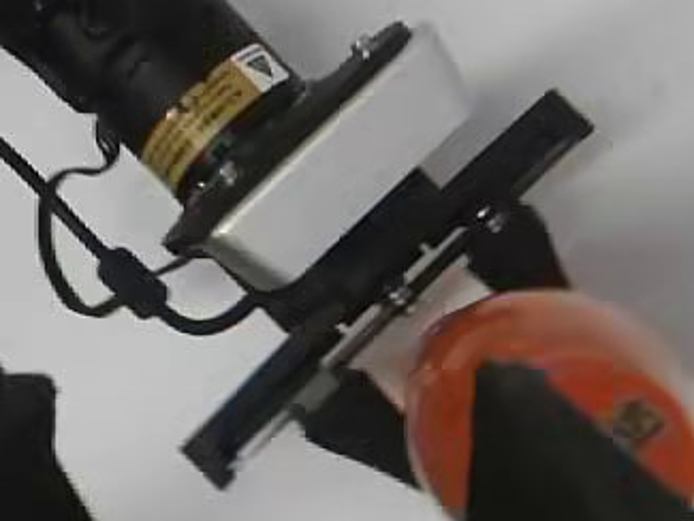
* **forward gap from fingertips along the approach axis to the label @ (250, 73):** 21cm.
